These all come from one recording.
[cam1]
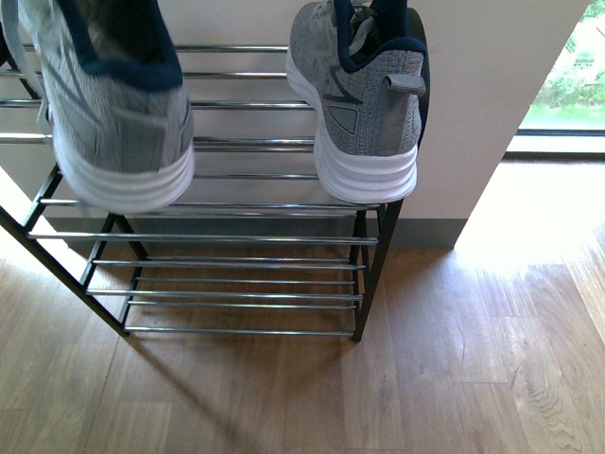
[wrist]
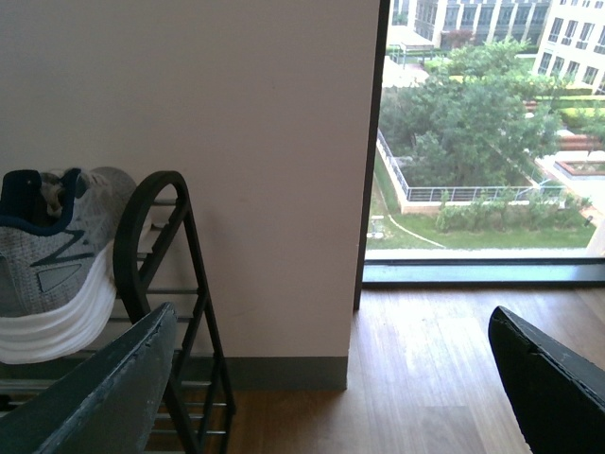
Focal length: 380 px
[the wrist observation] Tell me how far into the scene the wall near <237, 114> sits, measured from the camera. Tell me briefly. 0.499 m.
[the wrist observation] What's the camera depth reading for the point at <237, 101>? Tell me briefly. Maybe 0.490 m.
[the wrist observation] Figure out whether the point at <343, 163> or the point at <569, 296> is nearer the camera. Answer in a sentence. The closer one is the point at <343, 163>.
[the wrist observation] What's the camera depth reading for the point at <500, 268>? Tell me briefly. Somewhere near 1.170 m.
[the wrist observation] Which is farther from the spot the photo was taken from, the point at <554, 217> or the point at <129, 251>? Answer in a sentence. The point at <554, 217> is further away.
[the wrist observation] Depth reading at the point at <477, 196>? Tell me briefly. About 1.035 m.
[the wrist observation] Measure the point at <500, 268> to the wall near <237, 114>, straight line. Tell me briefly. About 1.010 m, straight-line.
